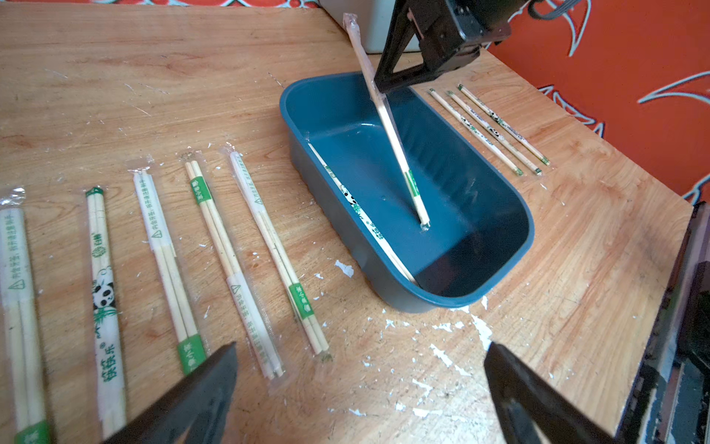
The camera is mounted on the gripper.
[request] Does the blue storage box at pixel x=459, y=258 appear on the left or right relative to the tool tip?
A: right
B: left
[reply] A
[request] If we only count the gripper's forward direction, how far is the blue storage box at pixel x=459, y=258 from the fingertips?
A: 1.5 cm
B: 15.0 cm
C: 3.2 cm
D: 6.9 cm
[reply] B
